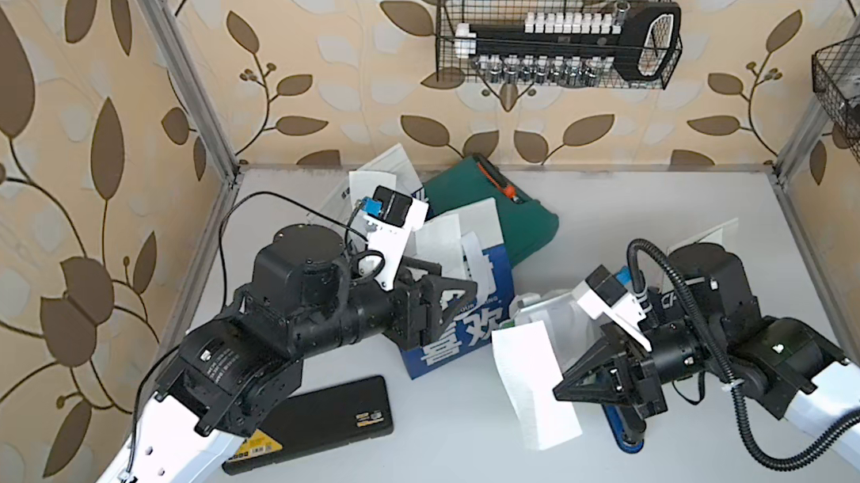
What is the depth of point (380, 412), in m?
0.88
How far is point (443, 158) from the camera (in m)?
1.22
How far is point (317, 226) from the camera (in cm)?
48.8
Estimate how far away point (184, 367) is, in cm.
44.4
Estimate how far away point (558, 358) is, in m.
0.61
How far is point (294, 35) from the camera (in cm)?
102.8
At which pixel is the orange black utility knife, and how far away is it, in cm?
(482, 162), 110.2 cm
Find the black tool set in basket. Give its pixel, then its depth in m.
(641, 39), 0.856 m
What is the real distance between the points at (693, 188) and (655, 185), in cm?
7.6
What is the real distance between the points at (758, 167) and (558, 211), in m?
0.47
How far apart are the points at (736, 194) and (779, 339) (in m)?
0.72
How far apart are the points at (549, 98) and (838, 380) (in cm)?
75.4
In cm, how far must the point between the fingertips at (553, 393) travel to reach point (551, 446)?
6.2
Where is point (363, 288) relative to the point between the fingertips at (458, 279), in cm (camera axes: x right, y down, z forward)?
-8.5, 0.1, -9.2
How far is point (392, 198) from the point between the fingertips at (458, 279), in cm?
14.2
